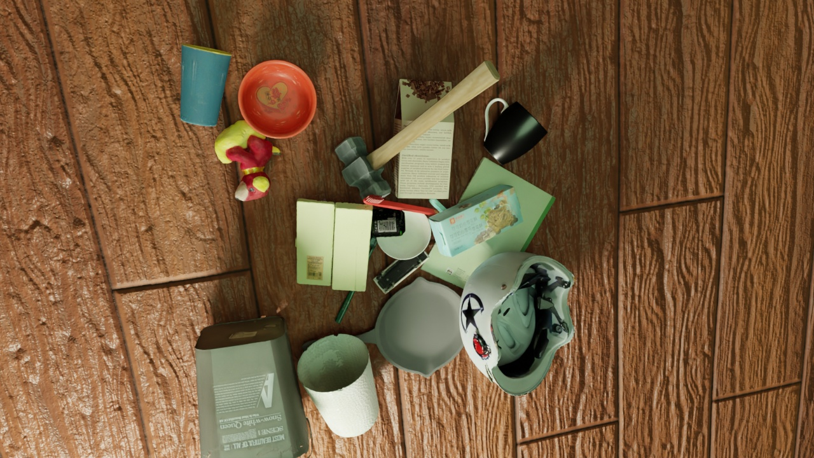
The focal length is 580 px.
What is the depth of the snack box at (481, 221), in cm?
109.9
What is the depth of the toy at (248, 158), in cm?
101.4
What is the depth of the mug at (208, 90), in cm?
96.1
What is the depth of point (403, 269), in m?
1.108
